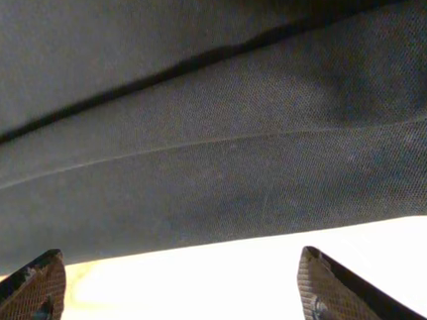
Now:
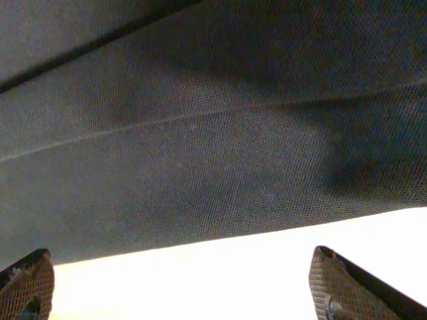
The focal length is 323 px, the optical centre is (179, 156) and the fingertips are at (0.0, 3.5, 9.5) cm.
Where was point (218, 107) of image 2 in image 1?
[255, 132]
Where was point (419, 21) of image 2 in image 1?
[413, 78]
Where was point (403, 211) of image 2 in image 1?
[403, 219]
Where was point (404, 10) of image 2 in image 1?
[402, 66]
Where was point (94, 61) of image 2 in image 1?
[155, 92]
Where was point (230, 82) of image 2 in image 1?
[264, 114]
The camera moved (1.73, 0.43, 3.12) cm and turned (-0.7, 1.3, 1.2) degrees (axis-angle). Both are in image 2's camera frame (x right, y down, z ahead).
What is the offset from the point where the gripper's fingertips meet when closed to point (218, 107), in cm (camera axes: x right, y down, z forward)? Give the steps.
Match in image 1: (255, 132)
Lens distortion: small
Corrected for the turn = (255, 132) rotated by (0.7, -1.3, -1.2) degrees = (247, 127)
Parallax in x = 247 - 218 = 29 px
Pixels from centre = 247 - 179 = 68 px
Depth = (focal length * move right - pixels from centre * move ahead) / parallax = (323 * 1.73 - 68 * 3.12) / 29 = (558.79 - 212.16) / 29 = 346.63 / 29 = 12.0 cm
Right of the camera = (x - centre x) * depth / focal length = (218 - 179) * 12.0 / 323 = 1.4 cm
Down from the camera = (y - centre y) * depth / focal length = (107 - 156) * 12.0 / 323 = -1.8 cm
From the fingertips = (right, down, depth) - fingertips = (1.4, -1.8, 12.0) - (0.0, 3.5, 9.5) = (1.4, -5.3, 2.5) cm
Between the fingers? no
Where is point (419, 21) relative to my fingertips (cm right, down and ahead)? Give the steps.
Match in image 1: (413, 78)
Lens distortion: small
Corrected for the turn = (413, 78) rotated by (0.7, -1.3, -1.2) degrees = (401, 70)
Parallax in y = 70 - 21 = 49 px
Pixels from centre = 70 - 156 = -86 px
Depth = (focal length * move down - pixels from centre * move ahead) / parallax = (323 * 0.43 - (-86) * 3.12) / 49 = (138.89 - (-268.32)) / 49 = 407.21 / 49 = 8.3 cm
Right of the camera = (x - centre x) * depth / focal length = (419 - 179) * 8.3 / 323 = 6.2 cm
Down from the camera = (y - centre y) * depth / focal length = (21 - 156) * 8.3 / 323 = -3.5 cm
From the fingertips = (right, down, depth) - fingertips = (6.2, -3.5, 8.3) - (0.0, 3.5, 9.5) = (6.2, -7.0, -1.2) cm
Between the fingers? no
